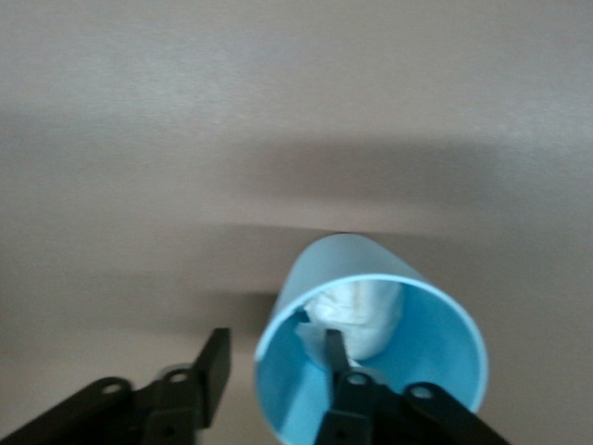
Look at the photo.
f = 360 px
26 centimetres — is the point at (500, 48) closer than that to the camera? True or false?
Answer:
true
Check whether the distance from the camera to the point at (69, 387) exceeds 10 centimetres. True or false?
Answer:
true
What is the distance between the camera and the point at (128, 247)? Write numbers in words.
Answer:
nineteen centimetres
How far is the point at (65, 414) from where the picture was taken? Write numbers in words.
Answer:
ten centimetres
